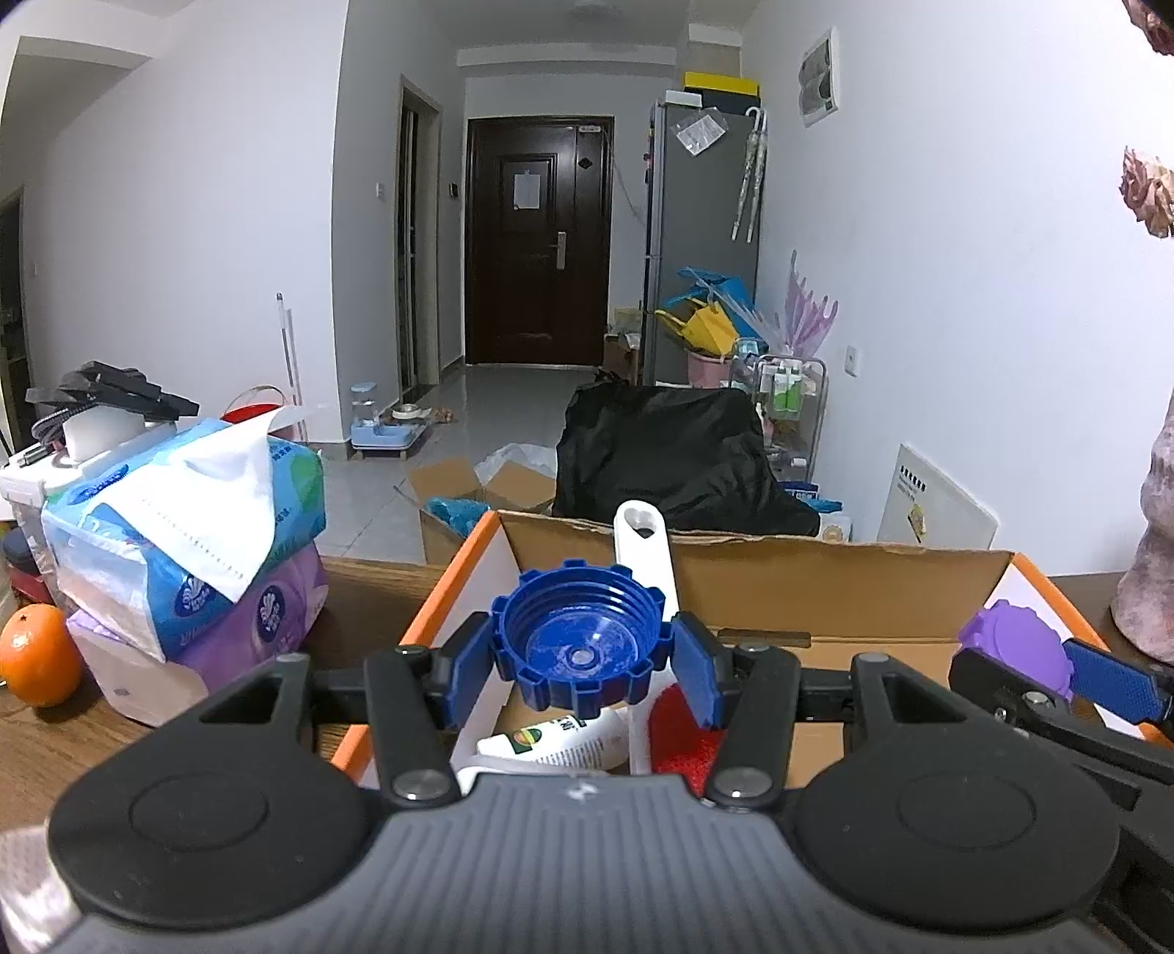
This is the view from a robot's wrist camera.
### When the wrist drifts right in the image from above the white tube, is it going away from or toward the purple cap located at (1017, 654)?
toward

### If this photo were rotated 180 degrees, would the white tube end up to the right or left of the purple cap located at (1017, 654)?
right

